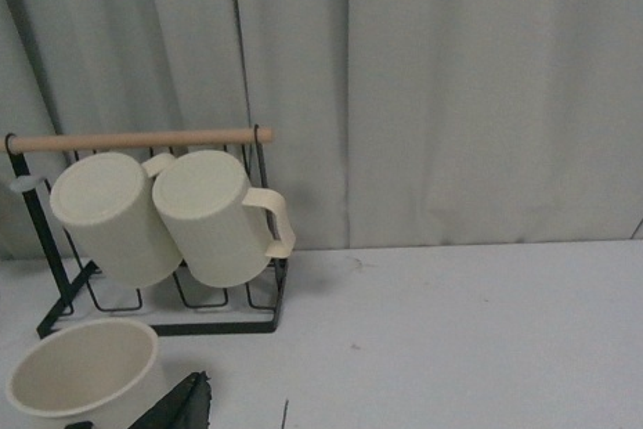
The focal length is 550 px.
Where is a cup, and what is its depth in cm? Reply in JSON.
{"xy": [208, 204], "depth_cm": 42.1}
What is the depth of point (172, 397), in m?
0.089
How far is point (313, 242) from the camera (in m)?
0.640
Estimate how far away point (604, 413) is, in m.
0.427
